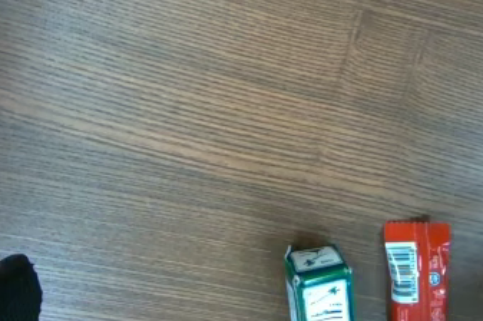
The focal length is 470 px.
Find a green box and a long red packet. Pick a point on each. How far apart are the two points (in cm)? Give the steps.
Green box: at (320, 277), depth ~ 22.2 cm
Long red packet: at (416, 238), depth ~ 24.7 cm
Offset in the image plane ~ 5.5 cm
Depth offset = 24.7 - 22.2 = 2.5 cm
Straight-line distance = sqrt(offset in the image plane**2 + depth offset**2) = sqrt(5.5**2 + 2.5**2) = 6.0 cm
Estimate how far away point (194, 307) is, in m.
0.245
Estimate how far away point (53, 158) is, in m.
0.229
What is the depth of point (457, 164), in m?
0.252
